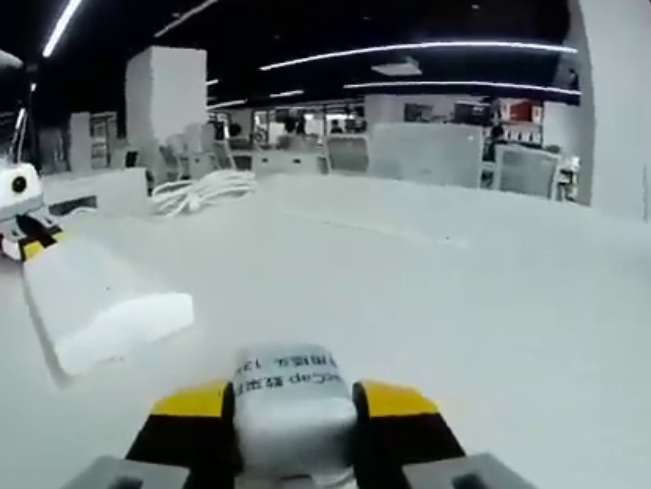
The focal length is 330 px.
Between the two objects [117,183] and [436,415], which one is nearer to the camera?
[436,415]

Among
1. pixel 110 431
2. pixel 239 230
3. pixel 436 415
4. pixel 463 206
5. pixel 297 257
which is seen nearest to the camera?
pixel 436 415

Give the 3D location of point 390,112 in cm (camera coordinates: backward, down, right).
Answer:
(-503.2, -213.3, 109.0)

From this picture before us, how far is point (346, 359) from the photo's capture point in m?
0.174

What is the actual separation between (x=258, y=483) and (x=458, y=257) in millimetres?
292

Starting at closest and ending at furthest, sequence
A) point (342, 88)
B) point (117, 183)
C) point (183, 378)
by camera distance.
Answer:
point (183, 378) < point (117, 183) < point (342, 88)

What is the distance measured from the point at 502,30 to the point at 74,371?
16.564 ft

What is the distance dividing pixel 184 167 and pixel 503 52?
5.061m

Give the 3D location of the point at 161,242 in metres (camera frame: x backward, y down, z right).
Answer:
(-0.383, -0.002, -0.207)

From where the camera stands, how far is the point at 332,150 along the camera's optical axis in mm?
2654

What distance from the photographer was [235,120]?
5.317 m

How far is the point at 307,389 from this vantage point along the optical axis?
0.101 meters

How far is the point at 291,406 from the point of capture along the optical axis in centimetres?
9.4

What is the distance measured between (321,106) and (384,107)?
1044 mm

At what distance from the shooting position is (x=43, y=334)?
0.171 meters

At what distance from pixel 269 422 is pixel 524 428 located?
0.113 meters

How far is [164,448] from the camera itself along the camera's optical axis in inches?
2.49

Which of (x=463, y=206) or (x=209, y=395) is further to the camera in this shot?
(x=463, y=206)

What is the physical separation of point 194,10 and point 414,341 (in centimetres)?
463.3

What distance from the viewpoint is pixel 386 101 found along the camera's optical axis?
16.463 feet

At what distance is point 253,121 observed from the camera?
5.316 meters

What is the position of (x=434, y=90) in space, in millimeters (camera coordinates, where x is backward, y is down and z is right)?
(-4740, -2457, 1803)

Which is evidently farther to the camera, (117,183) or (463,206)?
(117,183)
